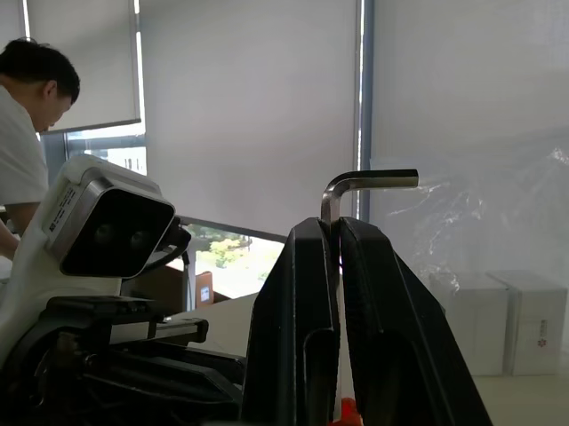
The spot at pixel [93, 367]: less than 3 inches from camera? No.
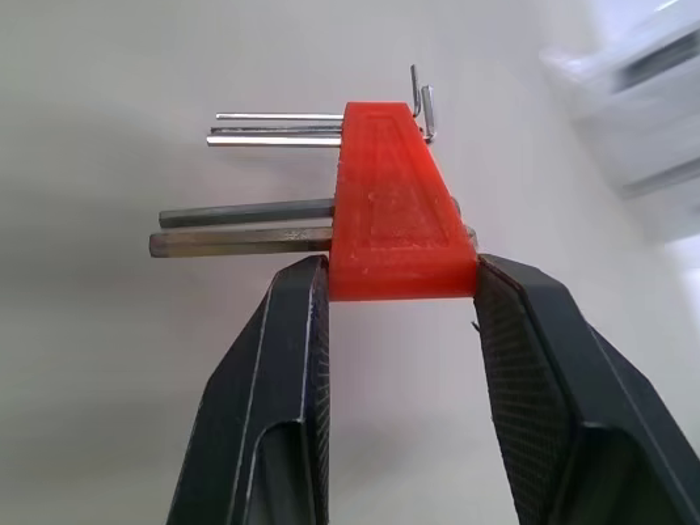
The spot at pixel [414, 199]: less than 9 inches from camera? Yes.
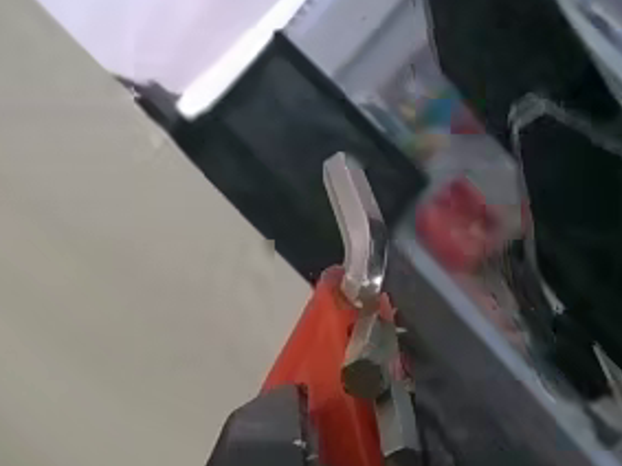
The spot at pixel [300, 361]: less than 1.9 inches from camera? No.
